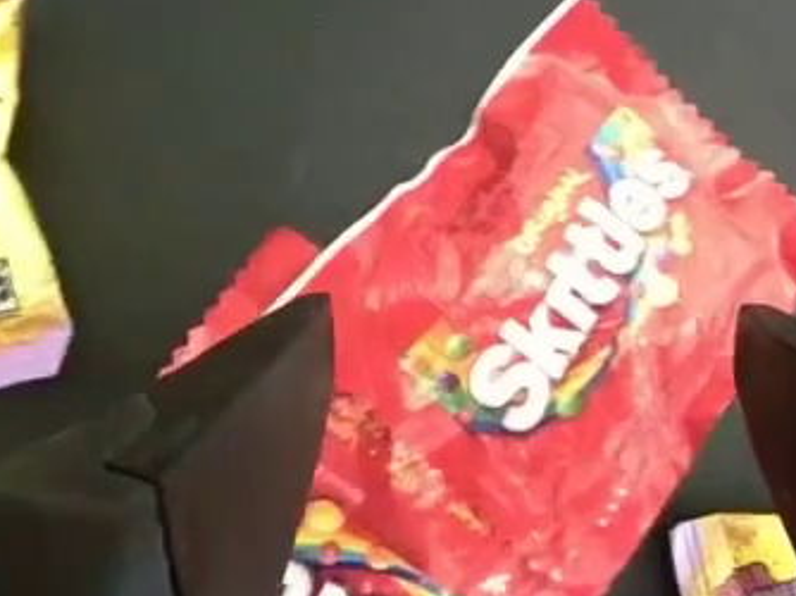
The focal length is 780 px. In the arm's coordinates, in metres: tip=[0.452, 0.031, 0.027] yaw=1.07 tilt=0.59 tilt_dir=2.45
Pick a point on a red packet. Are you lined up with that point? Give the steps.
Red packet: at (537, 337)
Spot straight below the gripper: (524, 333)
Offset right in the image ≈ 0.001 m
Offset up in the image ≈ 0.000 m
Image right, in the arm's axes = (cos(yaw), sin(yaw)) = (cos(1.07), sin(1.07)) = (0.480, 0.877)
Image up, in the arm's axes = (-sin(yaw), cos(yaw)) = (-0.877, 0.480)
Move = offset right * image right + offset up * image up = 0.001 * (0.480, 0.877) + 0.000 * (-0.877, 0.480) = (0.000, 0.001) m
Target = tip + move = (0.452, 0.031) + (0.000, 0.001) = (0.452, 0.032) m
Length of the move = sqrt(0.000^2 + 0.001^2) = 0.001 m
Lined up (within 0.02 m)? 0.001 < 0.02, so yes
